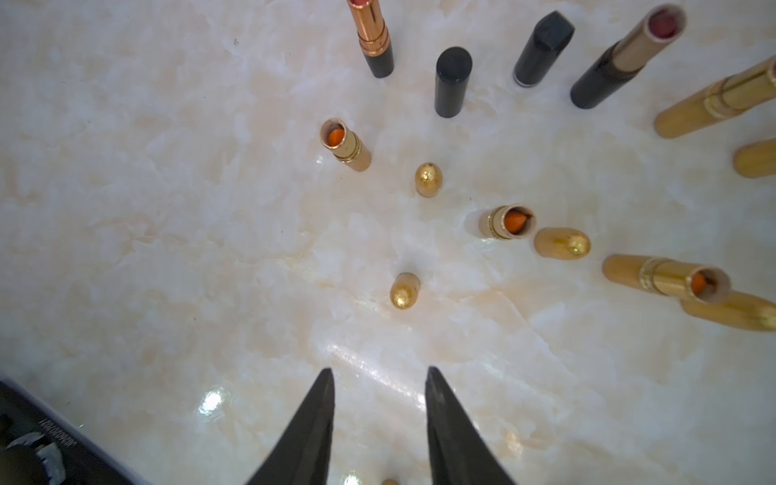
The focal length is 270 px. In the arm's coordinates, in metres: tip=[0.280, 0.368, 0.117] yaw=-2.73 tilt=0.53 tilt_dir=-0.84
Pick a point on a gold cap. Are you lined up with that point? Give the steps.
Gold cap: at (405, 288)
Spot straight below the gripper: (407, 314)
Gap right in the image ≈ 0.002 m
Gap up in the image ≈ 0.021 m
Image right, in the arm's axes = (cos(yaw), sin(yaw)) = (cos(-2.73), sin(-2.73)) = (-0.916, -0.400)
Image up, in the arm's axes = (-sin(yaw), cos(yaw)) = (0.400, -0.916)
Move = gap right × image right + gap up × image up = 0.002 × (-0.916, -0.400) + 0.021 × (0.400, -0.916) = (0.007, -0.020) m
New position = tip + move = (0.280, 0.368) + (0.007, -0.020) = (0.287, 0.348) m
Distance to move = √(0.007² + (-0.020)²) = 0.021 m
Lined up (within 0.02 m)? 0.021 ≥ 0.02, so no
